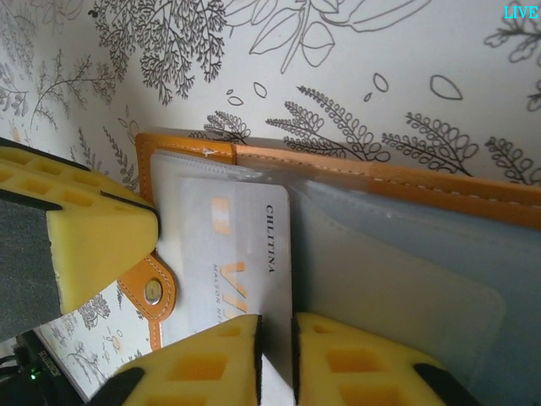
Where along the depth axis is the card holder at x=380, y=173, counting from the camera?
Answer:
About 0.074 m
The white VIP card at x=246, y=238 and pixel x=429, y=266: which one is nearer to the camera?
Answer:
Pixel x=429, y=266
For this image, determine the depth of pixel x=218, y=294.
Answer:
About 0.110 m
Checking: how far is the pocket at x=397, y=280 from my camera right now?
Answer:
About 0.071 m
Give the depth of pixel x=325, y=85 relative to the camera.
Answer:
About 0.080 m
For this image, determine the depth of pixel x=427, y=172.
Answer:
About 0.068 m
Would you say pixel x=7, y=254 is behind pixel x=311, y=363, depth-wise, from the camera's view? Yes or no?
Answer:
Yes
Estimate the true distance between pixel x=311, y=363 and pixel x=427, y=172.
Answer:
About 0.045 m
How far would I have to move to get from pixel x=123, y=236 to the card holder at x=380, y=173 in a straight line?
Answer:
About 0.087 m
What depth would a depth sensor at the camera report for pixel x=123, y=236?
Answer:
About 0.113 m
